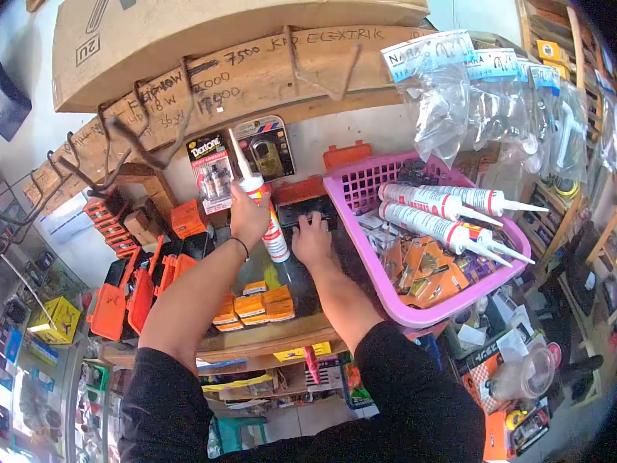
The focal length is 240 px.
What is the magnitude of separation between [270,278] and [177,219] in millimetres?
332

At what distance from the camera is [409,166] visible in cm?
56.9

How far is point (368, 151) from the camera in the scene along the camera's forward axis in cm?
64.8

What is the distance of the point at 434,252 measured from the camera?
34.0cm

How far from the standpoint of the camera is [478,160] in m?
0.700

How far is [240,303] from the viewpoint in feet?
1.334

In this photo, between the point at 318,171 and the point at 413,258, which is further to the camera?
the point at 318,171

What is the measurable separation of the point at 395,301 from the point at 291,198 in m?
0.423

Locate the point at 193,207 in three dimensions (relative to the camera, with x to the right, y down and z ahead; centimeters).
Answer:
(-31.3, -6.7, 59.1)

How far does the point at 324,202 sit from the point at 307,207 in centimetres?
4.7

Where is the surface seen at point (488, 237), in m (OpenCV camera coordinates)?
(0.328, 0.009, 0.337)

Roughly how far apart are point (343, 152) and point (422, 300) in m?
0.477

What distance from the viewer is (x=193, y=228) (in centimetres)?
58.5

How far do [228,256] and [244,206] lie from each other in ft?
0.342

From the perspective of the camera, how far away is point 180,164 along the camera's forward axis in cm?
61.5

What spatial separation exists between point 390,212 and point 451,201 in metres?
0.139

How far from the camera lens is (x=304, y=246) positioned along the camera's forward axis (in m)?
0.513

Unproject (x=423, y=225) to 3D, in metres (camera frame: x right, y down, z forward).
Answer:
(0.213, -0.012, 0.405)

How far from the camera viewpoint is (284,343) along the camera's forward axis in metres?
0.427
